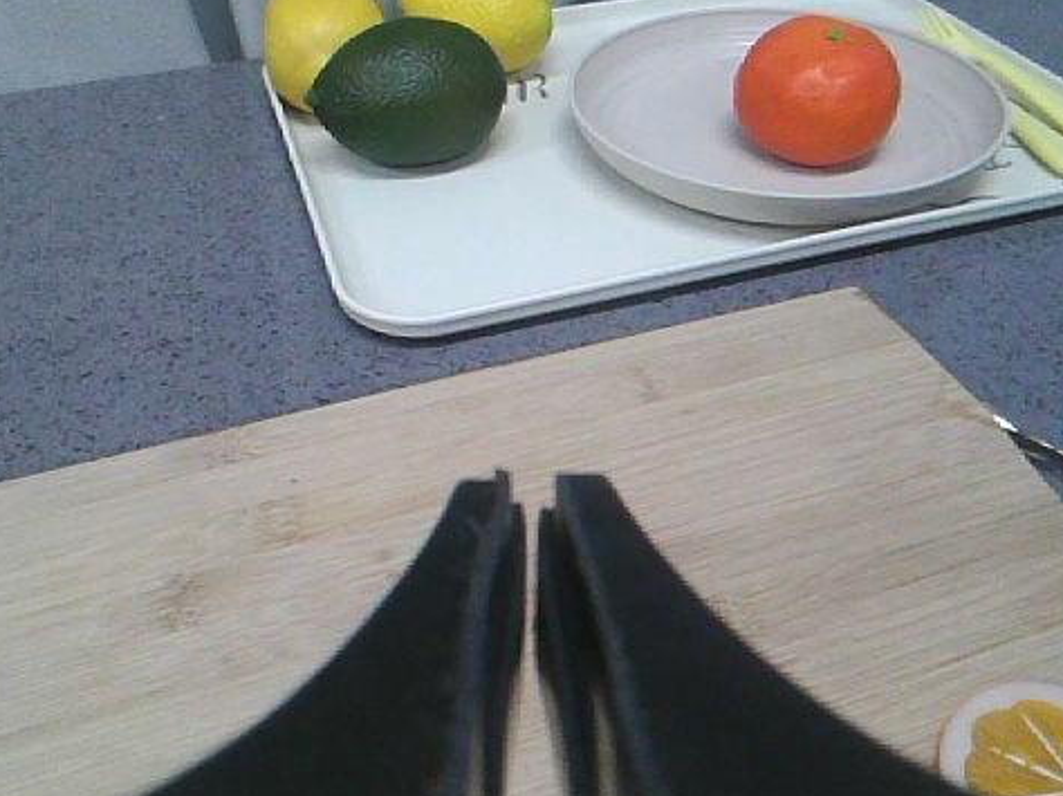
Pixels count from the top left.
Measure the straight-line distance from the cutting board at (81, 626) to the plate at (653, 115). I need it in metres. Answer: About 0.364 metres
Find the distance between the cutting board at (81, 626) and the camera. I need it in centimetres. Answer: About 28.9 centimetres
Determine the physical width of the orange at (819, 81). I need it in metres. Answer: About 0.070 metres
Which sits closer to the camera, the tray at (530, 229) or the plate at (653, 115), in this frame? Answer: The tray
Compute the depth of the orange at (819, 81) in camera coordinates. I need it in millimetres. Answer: About 468 millimetres
